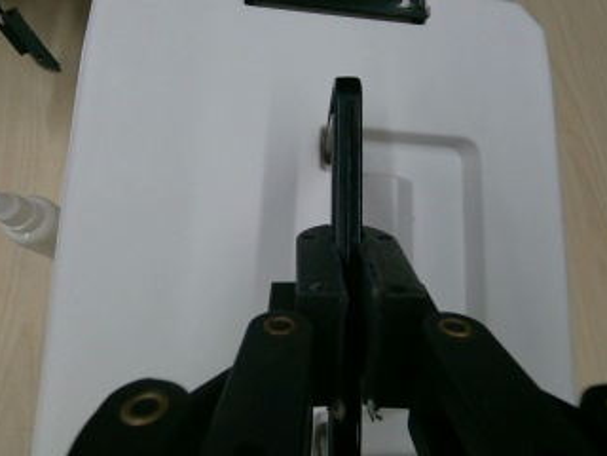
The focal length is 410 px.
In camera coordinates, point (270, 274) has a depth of 13 centimeters.
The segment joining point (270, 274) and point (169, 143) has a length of 5 centimeters.
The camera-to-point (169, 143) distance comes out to 13 centimeters.
